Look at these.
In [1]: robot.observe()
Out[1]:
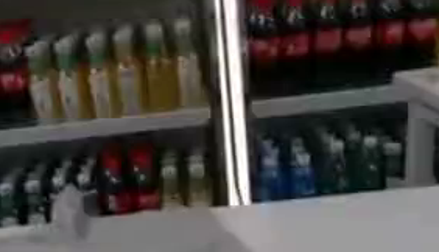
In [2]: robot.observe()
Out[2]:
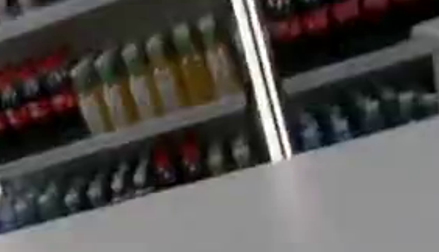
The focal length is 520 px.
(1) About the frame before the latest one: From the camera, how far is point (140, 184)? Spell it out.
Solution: one hundred twenty-nine centimetres
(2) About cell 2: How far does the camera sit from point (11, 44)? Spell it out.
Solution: one hundred sixty-five centimetres
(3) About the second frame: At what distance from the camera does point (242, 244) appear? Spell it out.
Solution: forty-five centimetres
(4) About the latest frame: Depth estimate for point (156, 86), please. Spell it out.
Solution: one hundred thirty-seven centimetres
